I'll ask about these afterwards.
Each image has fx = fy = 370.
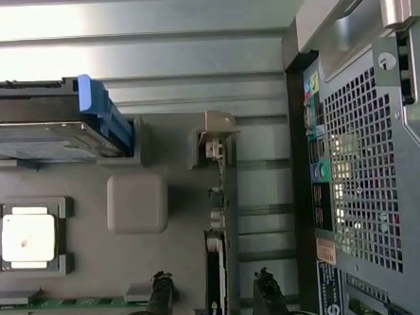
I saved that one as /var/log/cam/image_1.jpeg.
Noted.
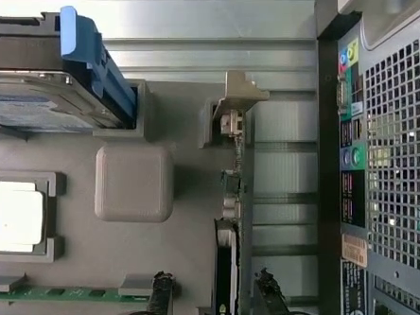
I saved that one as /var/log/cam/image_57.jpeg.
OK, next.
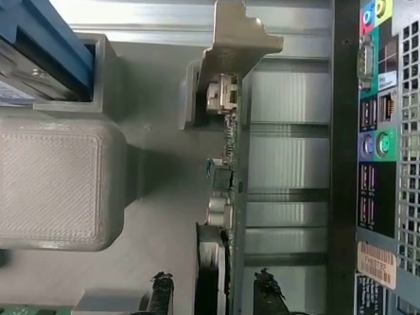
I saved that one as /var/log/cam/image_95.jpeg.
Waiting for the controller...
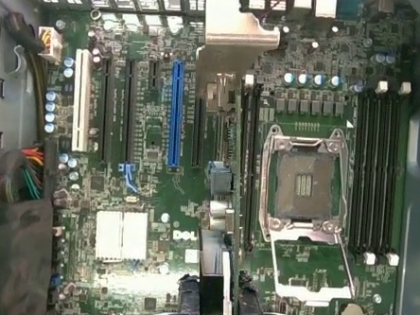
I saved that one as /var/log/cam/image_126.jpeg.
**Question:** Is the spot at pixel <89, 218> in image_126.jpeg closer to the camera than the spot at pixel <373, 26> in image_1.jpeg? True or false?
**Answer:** False

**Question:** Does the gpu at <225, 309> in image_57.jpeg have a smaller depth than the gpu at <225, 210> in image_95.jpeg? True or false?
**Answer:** False

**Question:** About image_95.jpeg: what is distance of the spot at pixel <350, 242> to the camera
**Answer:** 0.215 m

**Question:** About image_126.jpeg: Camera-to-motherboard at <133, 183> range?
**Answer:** 0.326 m

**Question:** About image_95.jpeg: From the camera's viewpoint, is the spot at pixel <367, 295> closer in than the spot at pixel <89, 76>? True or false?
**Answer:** False

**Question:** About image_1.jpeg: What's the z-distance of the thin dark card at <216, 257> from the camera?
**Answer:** 0.242 m

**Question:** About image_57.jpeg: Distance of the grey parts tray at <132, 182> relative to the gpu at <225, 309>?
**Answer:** 0.105 m

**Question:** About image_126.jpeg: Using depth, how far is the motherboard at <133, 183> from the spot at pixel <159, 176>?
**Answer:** 0.023 m

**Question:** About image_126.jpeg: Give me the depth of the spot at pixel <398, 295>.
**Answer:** 0.329 m

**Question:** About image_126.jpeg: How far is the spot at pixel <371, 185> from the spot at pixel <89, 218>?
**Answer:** 0.252 m

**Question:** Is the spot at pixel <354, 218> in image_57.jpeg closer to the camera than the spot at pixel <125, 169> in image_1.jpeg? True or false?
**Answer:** True

